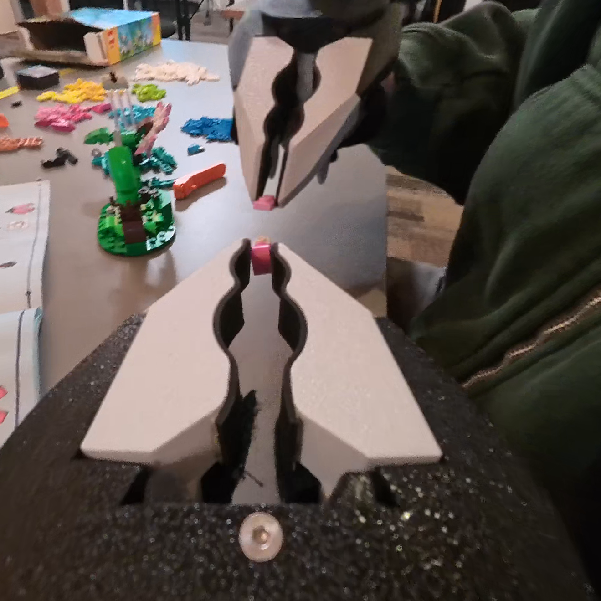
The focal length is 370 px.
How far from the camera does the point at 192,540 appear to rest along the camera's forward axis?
0.162 feet

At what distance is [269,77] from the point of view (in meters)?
0.180

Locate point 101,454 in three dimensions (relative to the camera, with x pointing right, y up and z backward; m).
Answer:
(-0.035, -0.027, -0.061)

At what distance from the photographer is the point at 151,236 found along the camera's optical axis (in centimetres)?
28.9

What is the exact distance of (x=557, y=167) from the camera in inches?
6.49

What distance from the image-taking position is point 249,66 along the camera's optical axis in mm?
184

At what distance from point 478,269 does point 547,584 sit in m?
0.187

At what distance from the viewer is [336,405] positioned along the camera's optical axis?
7.5 centimetres

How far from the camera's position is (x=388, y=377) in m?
0.083

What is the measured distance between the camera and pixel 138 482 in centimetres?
5.9

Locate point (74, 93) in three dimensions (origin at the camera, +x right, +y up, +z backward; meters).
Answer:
(-0.358, 0.328, -0.523)

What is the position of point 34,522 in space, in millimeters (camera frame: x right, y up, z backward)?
(-40, -33, -52)

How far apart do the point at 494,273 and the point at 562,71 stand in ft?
0.366

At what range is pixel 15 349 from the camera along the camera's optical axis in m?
0.190
